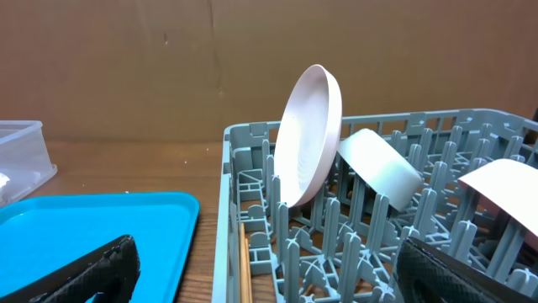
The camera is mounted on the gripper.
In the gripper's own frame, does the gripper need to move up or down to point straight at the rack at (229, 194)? down
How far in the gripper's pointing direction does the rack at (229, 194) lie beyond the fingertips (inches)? 6.2 inches
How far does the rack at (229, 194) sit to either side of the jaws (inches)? left by 1.5 inches
